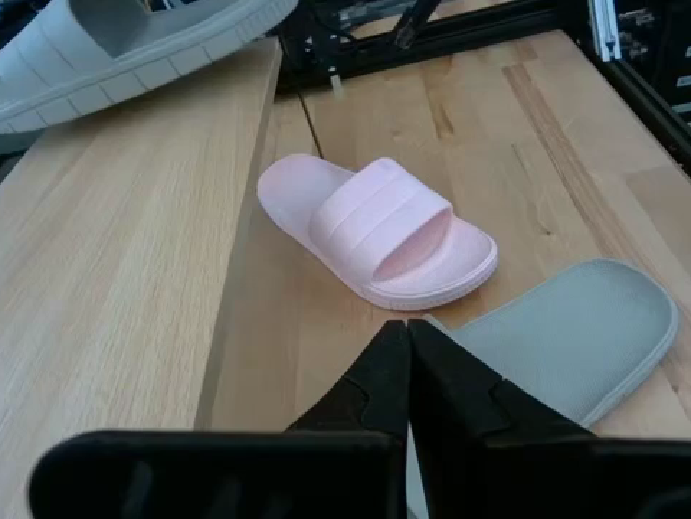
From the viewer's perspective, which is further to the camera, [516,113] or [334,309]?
[516,113]

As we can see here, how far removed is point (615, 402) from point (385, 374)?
24.2 cm

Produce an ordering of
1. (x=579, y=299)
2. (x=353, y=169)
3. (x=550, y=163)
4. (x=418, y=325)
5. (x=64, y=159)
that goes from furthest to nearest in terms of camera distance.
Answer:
(x=353, y=169)
(x=550, y=163)
(x=64, y=159)
(x=579, y=299)
(x=418, y=325)

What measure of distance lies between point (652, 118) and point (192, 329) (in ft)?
1.513

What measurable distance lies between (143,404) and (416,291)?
21.2 centimetres

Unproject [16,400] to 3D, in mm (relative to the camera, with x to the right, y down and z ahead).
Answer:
(-137, 59, 194)

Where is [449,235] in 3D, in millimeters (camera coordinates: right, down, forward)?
(83, -19, 370)

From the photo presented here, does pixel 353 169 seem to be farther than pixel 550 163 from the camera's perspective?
Yes

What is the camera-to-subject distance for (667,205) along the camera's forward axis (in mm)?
368

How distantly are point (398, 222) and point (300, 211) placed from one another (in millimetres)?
108

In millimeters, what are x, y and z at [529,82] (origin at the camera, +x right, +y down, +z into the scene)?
(214, -206, 539)

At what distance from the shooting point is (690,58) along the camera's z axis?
0.612 meters

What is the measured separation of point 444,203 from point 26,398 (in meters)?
0.289

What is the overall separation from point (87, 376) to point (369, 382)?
0.167m

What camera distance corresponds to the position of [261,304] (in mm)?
400

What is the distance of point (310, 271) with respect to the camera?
1.350ft

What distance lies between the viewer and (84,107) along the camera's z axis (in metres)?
0.334

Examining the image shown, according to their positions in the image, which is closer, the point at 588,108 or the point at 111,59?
the point at 111,59

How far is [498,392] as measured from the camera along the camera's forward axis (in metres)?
0.069

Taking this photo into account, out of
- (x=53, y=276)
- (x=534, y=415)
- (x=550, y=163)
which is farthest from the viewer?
(x=550, y=163)

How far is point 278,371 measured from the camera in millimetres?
352

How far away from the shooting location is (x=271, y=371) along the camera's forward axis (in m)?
0.353

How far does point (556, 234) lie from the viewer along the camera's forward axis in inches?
14.78
